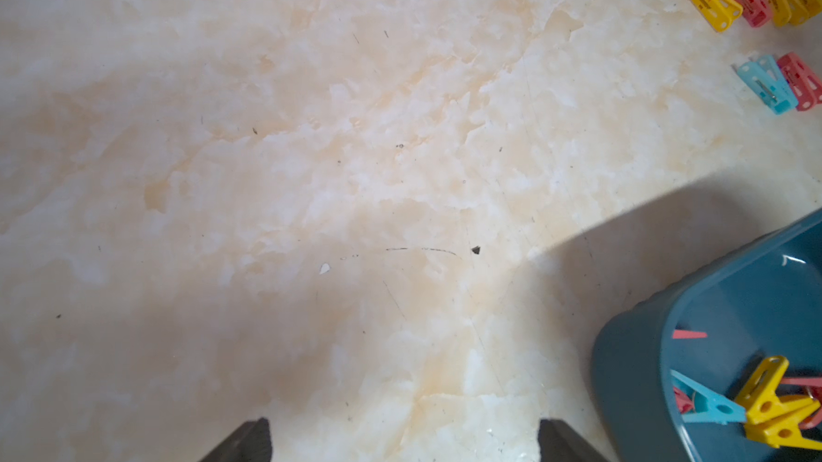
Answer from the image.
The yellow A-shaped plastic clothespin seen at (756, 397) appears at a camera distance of 7.9 inches.
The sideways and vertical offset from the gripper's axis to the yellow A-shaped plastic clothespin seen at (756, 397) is 9.1 inches to the right and 3.0 inches down.
